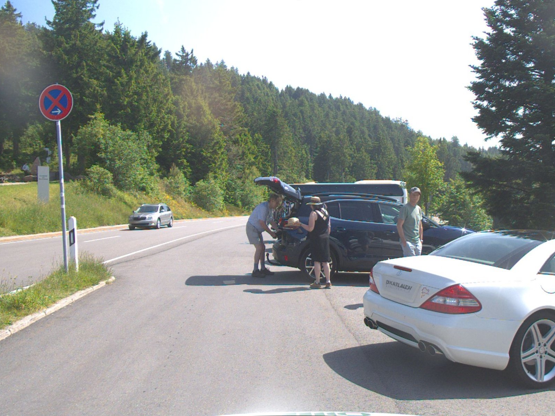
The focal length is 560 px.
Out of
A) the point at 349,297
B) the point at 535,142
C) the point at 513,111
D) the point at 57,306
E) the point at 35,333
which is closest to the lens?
the point at 35,333

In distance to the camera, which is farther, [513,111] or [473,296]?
[513,111]

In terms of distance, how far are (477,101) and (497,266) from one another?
58.8 feet

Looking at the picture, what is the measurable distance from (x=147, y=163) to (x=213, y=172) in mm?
20334

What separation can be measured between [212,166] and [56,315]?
237 ft

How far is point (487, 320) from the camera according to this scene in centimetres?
469

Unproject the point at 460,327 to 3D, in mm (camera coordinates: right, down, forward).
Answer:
(1535, 958, 4650)

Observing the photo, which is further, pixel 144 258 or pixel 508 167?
pixel 508 167

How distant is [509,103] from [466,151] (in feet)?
9.22

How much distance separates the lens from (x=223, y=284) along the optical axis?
10.4 m

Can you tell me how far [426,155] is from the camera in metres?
25.6

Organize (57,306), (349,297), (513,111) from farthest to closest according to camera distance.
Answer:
(513,111) → (349,297) → (57,306)

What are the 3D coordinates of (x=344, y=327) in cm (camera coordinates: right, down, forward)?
(84, 143, 703)

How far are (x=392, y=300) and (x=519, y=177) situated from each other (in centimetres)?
1583

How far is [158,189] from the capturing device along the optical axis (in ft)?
205

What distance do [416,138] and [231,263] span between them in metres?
15.6

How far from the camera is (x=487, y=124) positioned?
64.9 feet

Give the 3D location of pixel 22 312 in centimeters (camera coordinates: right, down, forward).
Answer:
(-327, 128, 730)

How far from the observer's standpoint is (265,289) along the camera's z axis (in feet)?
32.2

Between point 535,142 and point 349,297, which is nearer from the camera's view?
point 349,297

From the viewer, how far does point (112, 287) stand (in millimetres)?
9974

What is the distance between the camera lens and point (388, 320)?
5.36 meters

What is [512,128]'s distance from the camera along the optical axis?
62.3 feet
